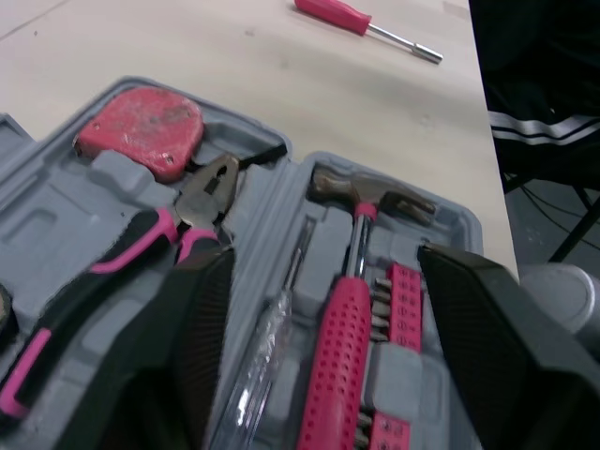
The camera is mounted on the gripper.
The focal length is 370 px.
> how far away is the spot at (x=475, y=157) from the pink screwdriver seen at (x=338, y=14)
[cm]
I get 19.9 cm.
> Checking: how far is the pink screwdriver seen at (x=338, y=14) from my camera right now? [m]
I'd estimate 0.364 m.
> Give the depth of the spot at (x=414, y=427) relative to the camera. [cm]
Around 14.9 cm.
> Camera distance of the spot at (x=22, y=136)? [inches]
Its depth is about 8.3 in.
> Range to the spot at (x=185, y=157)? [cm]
The depth is 20.6 cm.
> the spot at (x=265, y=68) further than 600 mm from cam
no
